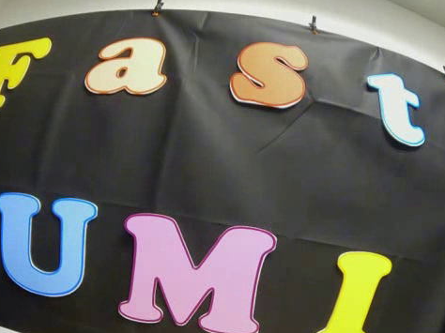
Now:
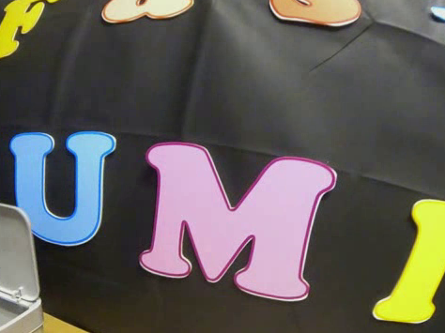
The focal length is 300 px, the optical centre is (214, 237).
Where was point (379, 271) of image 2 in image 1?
[315, 309]
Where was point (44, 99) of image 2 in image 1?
[31, 163]
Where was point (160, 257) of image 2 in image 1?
[136, 306]
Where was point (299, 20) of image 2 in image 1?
[253, 102]
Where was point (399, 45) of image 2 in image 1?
[332, 122]
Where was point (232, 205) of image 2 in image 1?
[195, 265]
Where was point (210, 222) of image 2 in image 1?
[178, 278]
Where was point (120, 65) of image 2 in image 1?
[100, 138]
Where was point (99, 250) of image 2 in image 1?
[82, 302]
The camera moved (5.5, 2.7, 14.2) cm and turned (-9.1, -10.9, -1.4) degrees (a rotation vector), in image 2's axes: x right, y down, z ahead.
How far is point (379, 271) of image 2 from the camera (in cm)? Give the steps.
Same point in image 1: (315, 309)
Lens distortion: too large to triangulate
Estimated depth ≈ 51.4 cm
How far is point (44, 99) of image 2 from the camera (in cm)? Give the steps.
Same point in image 1: (31, 163)
Lens distortion: too large to triangulate
Estimated depth ≈ 58.0 cm
